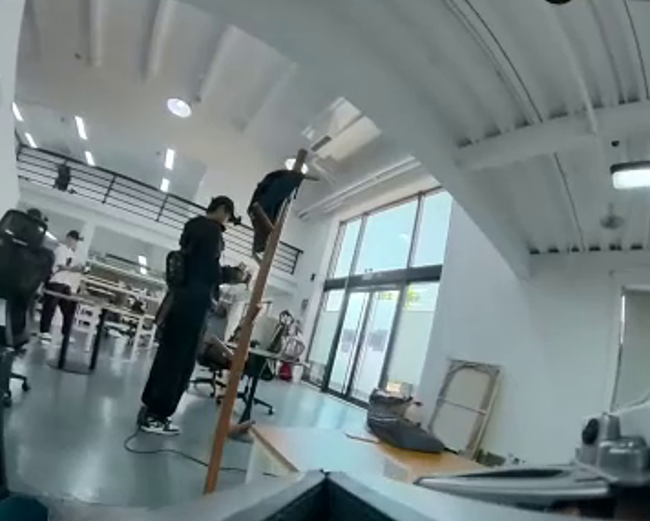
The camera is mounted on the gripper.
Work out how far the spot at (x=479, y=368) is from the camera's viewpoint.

2939 millimetres

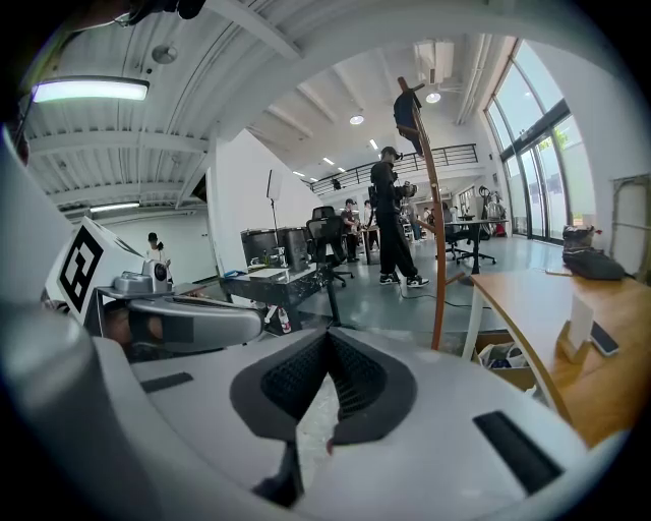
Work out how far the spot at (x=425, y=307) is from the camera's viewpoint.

1227 millimetres

